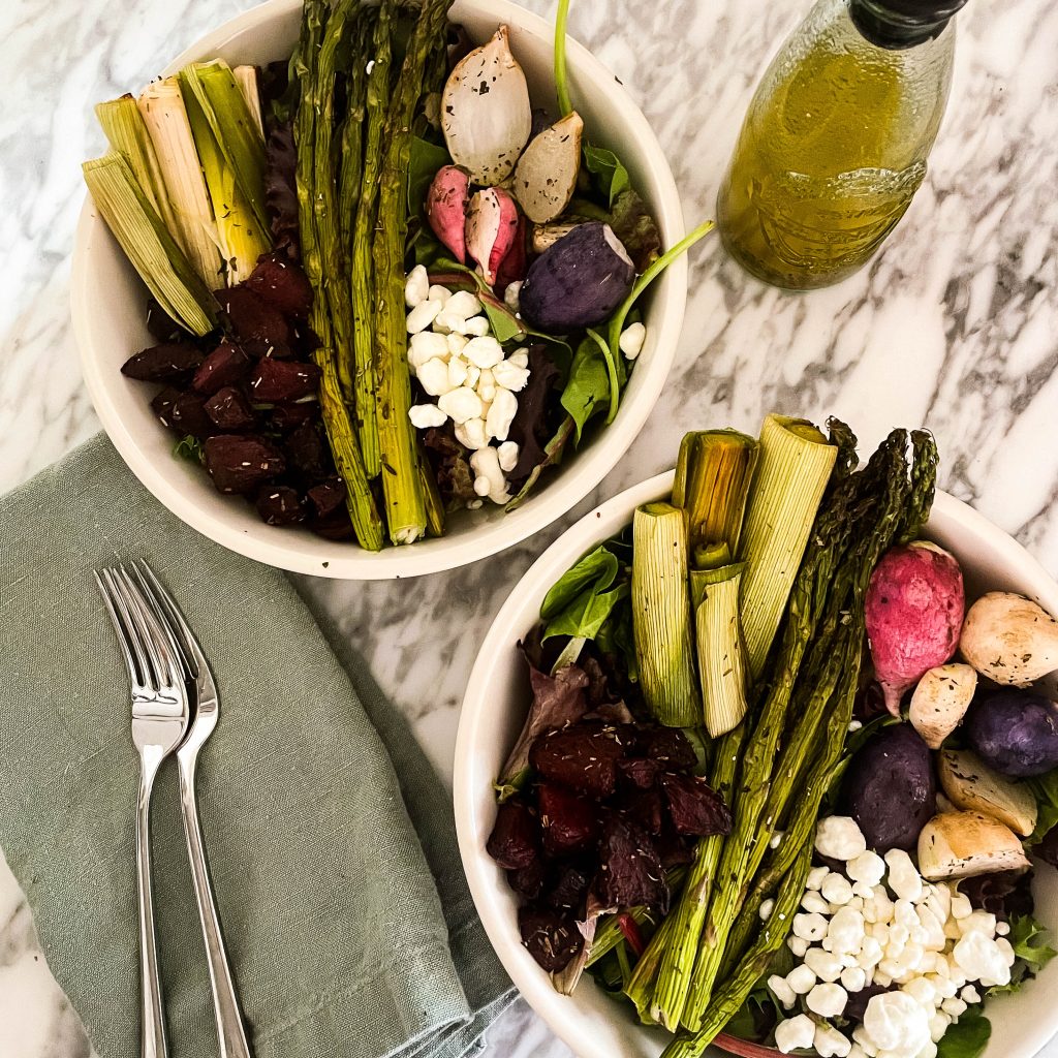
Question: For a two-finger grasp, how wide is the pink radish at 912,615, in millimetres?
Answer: I'd put it at 33 millimetres.

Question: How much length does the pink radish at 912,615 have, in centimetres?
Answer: I'd say 6.0 centimetres.

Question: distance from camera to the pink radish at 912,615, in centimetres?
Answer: 50.2 centimetres from the camera.

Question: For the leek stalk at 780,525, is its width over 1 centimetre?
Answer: Yes

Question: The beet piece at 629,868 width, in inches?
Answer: I'd put it at 0.8 inches.

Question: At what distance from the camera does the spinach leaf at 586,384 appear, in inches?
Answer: Roughly 20.4 inches from the viewpoint.

